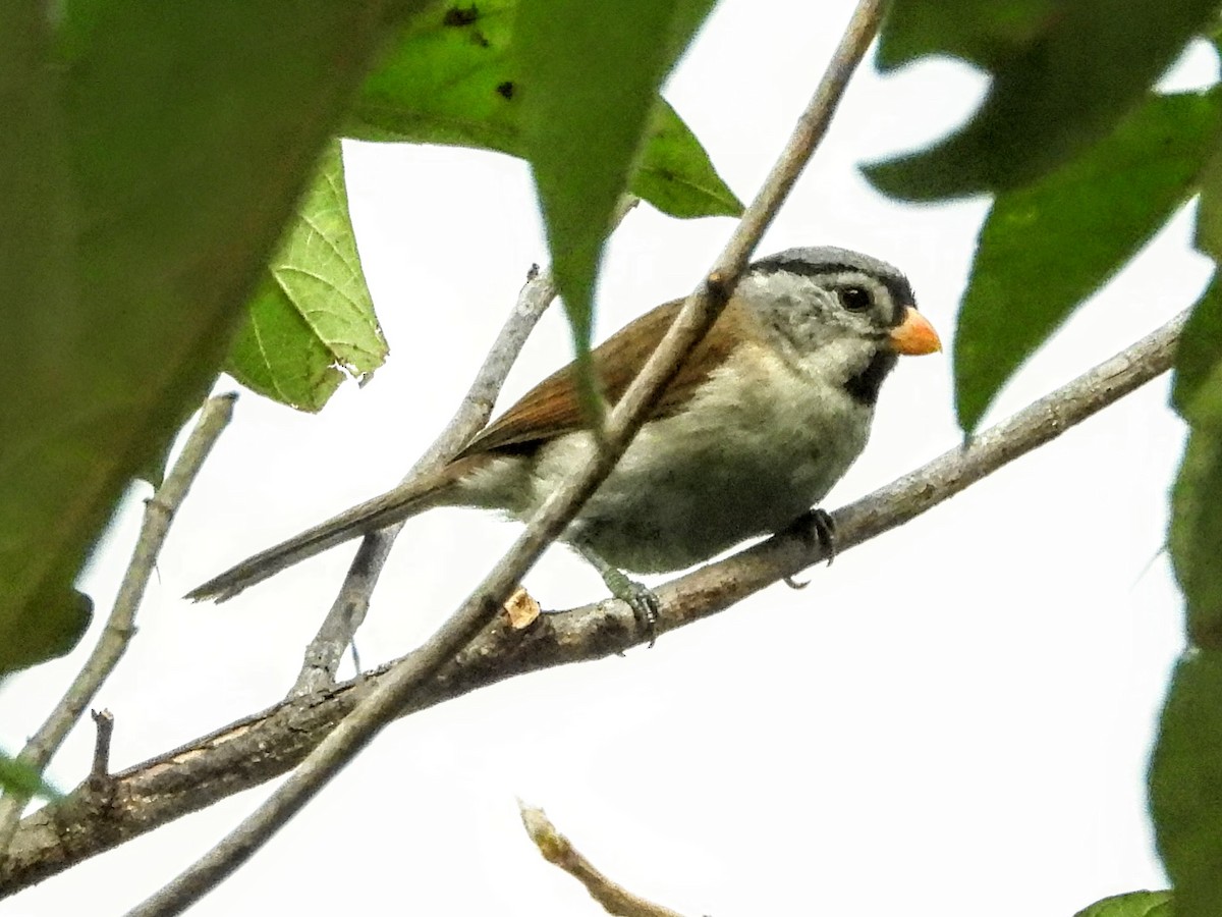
Please tell me the depth of the bird at pixel (688, 441) as seen from the camera. No need to be exact.
45 cm
How far is the bird at pixel (688, 441) to the point at (905, 49)? No need to be exact.
26 cm
I'm checking: the point at (905, 49) further than 40 cm from the camera? True or false?
false
